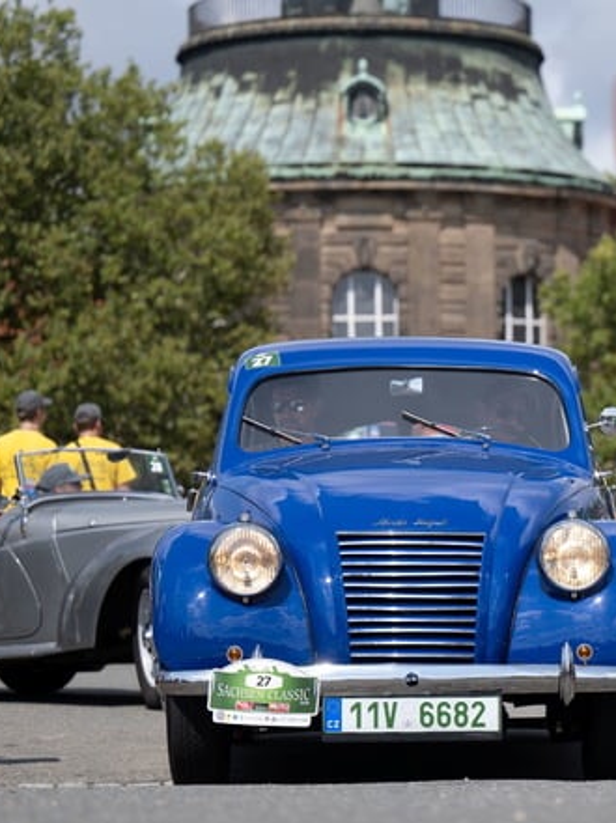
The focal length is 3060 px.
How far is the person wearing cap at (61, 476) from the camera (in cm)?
1754.7
